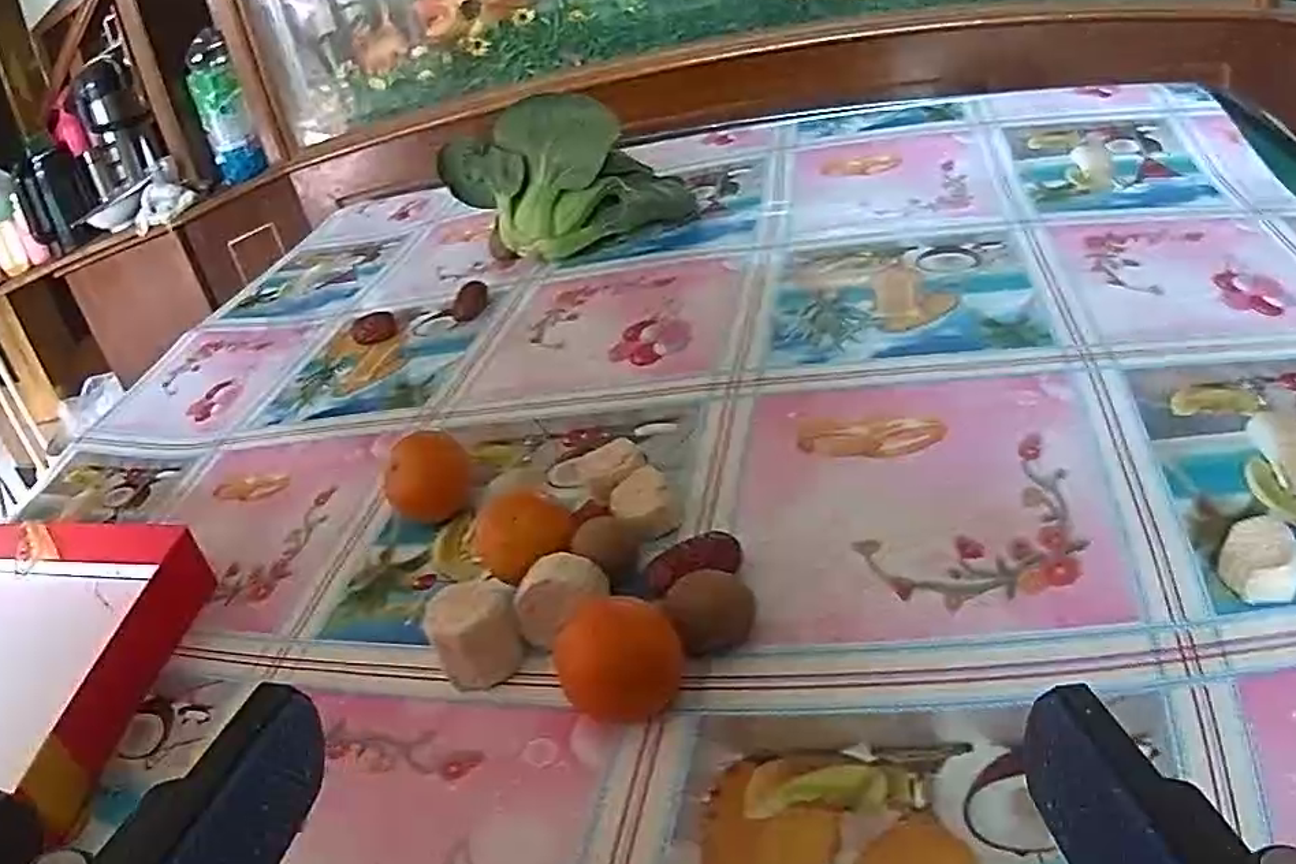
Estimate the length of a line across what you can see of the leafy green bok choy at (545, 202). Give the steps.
True span ≈ 10.2 cm
Opposite edges: (501, 244), (621, 132)
Span in the image = √((621 - 501)² + (244 - 132)²) = 164 px
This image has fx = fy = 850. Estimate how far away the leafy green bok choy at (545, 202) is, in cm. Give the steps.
Depth = focal length · true span / span in the image = 850 · 10.2 / 164 = 52.9 cm
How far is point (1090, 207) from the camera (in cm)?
42.6
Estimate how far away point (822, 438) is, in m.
0.31
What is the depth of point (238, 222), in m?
1.45
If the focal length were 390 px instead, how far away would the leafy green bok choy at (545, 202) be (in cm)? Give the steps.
Depth = focal length · true span / span in the image = 390 · 10.2 / 164 = 24.3 cm
